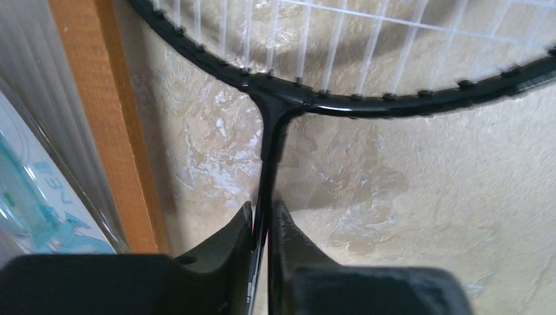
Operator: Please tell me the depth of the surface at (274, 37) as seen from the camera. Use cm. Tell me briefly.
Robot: I'd say 10.9cm.
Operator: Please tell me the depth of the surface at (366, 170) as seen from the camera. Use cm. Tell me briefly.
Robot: I'd say 12.9cm.
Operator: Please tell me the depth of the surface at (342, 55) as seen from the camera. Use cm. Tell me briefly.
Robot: I'd say 10.7cm.
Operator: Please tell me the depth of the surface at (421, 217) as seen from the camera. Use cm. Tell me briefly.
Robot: I'd say 13.5cm.
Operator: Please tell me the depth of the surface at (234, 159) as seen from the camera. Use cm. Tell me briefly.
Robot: I'd say 14.3cm.
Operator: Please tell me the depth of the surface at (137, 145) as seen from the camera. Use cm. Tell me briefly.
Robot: I'd say 12.6cm.
